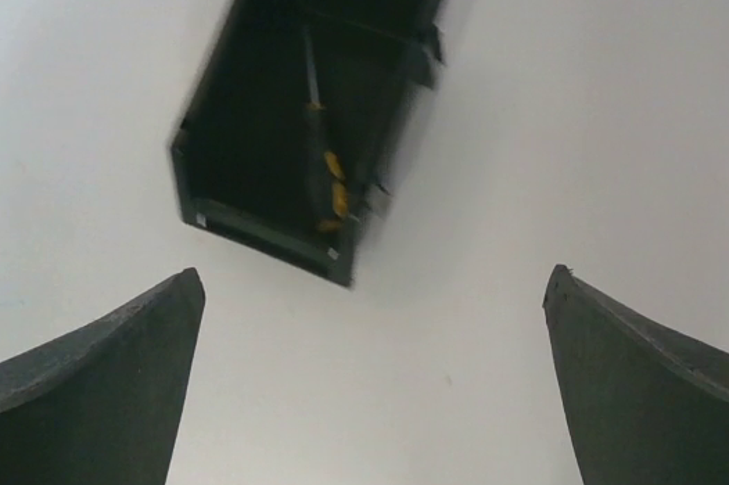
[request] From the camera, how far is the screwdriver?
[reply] Around 39.2 cm.
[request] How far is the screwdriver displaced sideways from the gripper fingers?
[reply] Maybe 3.4 cm left.
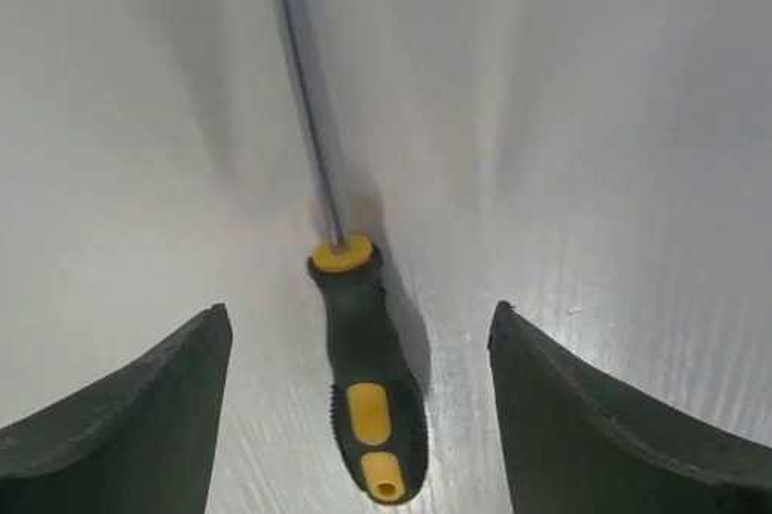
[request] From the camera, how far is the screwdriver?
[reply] Around 17.0 cm.
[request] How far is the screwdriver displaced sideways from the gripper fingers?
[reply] Maybe 0.4 cm right.
